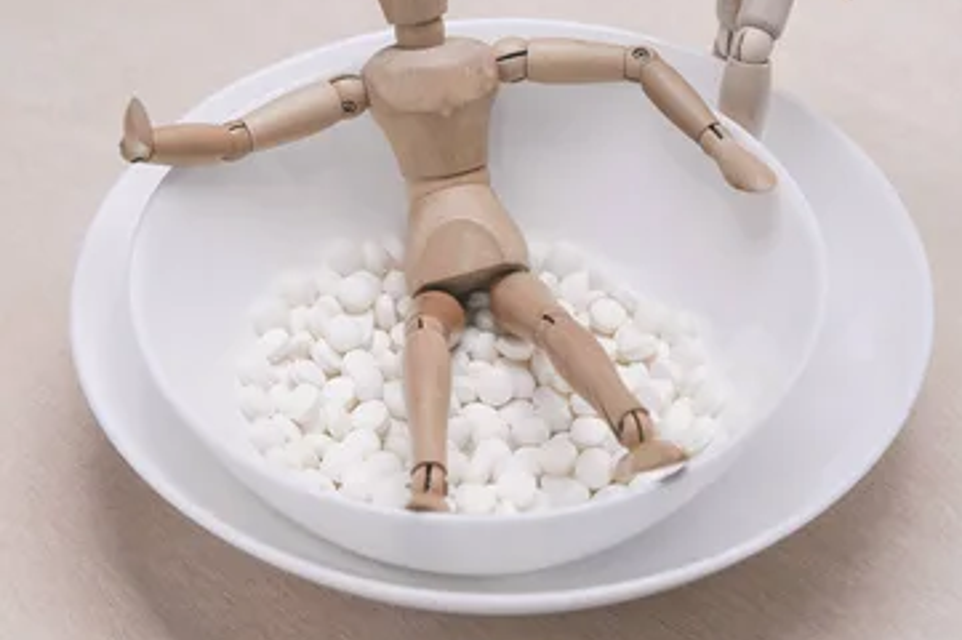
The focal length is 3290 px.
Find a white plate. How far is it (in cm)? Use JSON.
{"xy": [704, 526], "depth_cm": 74.2}
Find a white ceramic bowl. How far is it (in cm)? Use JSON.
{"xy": [552, 198], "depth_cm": 82.2}
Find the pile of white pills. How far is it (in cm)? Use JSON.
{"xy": [494, 388], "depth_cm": 76.0}
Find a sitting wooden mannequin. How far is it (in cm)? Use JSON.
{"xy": [457, 180], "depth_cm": 79.0}
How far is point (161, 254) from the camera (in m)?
0.773
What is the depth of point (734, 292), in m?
0.785
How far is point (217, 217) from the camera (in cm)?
79.5
